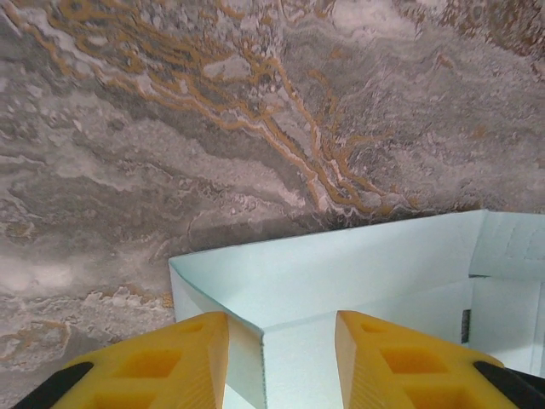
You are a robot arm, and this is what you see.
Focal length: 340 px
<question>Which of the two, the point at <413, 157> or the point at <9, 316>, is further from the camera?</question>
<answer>The point at <413, 157></answer>
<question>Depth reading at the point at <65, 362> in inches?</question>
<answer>4.6 inches</answer>
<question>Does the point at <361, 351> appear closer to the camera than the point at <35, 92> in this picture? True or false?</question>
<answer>True</answer>
